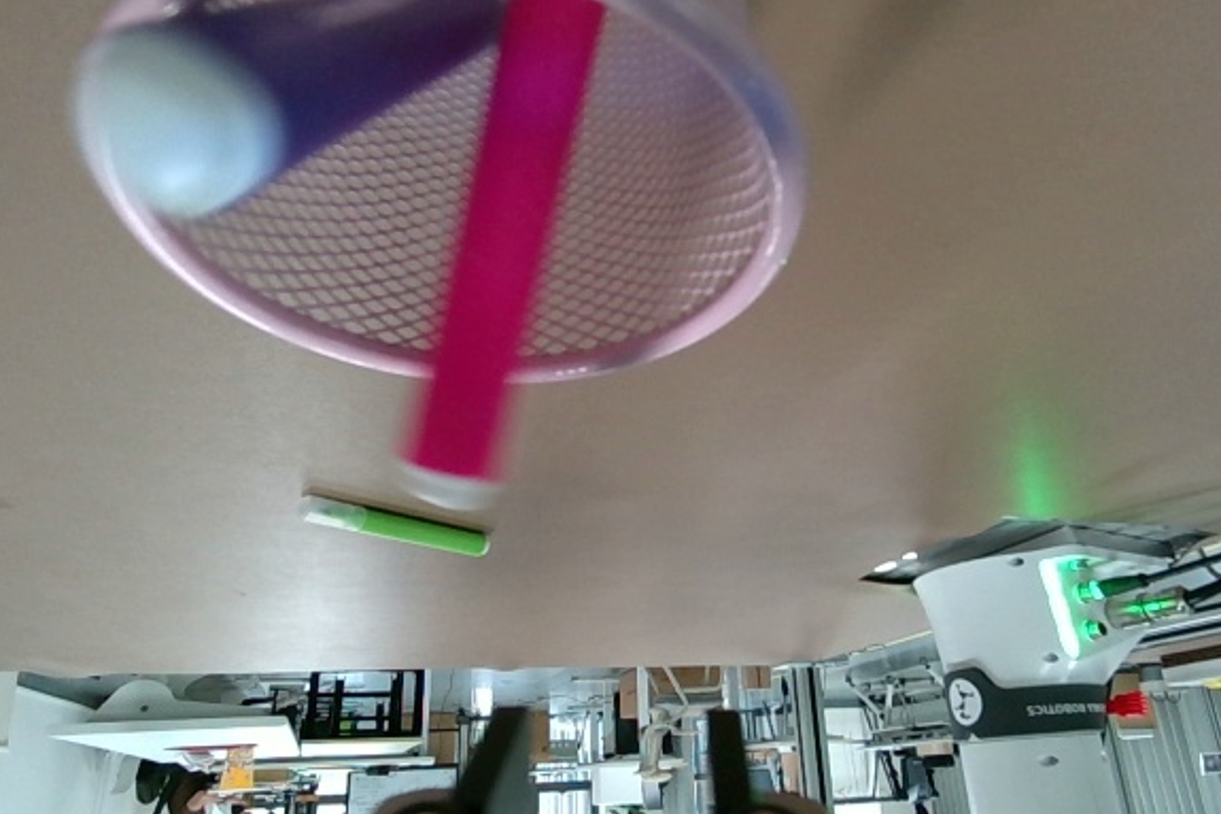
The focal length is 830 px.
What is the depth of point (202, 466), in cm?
42.8
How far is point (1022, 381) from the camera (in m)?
0.385
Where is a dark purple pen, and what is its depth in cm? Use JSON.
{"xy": [311, 66], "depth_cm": 9.8}
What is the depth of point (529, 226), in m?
0.132
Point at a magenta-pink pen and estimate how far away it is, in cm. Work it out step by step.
Location: (497, 243)
Endpoints: (458, 234), (543, 254)
Span in the image = √((543 - 458)² + (254 - 234)²) = 87 px
True span ≈ 1.4 cm
Depth = focal length × true span / span in the image = 830 × 1.4 / 87 = 13.4 cm
